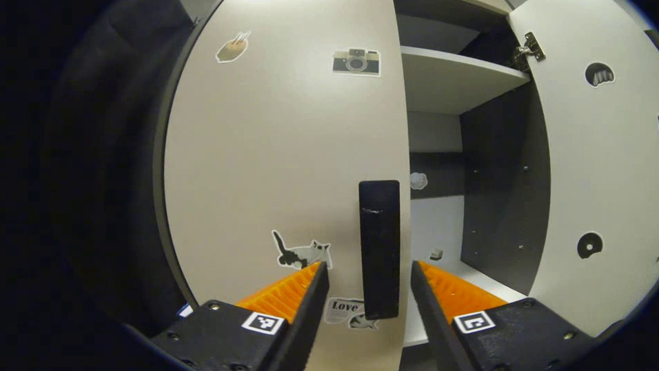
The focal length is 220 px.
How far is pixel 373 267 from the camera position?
143 mm

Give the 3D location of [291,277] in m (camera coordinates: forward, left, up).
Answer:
(0.136, 0.028, -0.070)

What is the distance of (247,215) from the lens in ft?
0.581

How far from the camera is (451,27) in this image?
25.8 centimetres

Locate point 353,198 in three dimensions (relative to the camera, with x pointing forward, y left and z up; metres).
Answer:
(0.172, -0.018, -0.011)

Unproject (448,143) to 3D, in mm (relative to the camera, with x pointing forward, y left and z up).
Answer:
(442, -270, 108)

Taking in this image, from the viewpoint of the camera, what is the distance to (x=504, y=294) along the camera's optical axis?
0.255m

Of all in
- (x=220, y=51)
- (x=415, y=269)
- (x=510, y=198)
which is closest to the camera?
(x=415, y=269)

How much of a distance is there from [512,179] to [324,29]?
375 millimetres

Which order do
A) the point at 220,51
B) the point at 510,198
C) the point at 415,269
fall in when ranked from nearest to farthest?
the point at 415,269, the point at 220,51, the point at 510,198

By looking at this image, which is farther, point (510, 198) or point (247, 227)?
point (510, 198)

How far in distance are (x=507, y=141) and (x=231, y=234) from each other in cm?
42.3

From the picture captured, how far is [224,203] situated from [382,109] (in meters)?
0.162

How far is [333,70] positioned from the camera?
0.166m

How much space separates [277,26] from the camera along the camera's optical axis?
0.542 feet

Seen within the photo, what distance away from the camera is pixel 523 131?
23.2cm

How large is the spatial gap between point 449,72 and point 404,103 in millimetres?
150

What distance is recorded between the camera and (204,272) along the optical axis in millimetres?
185

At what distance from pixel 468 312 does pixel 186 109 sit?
274 mm

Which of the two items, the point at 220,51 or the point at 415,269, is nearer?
the point at 415,269

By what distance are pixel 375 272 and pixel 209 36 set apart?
31.3 cm

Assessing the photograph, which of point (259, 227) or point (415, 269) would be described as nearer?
point (415, 269)

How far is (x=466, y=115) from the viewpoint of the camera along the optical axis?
0.401m
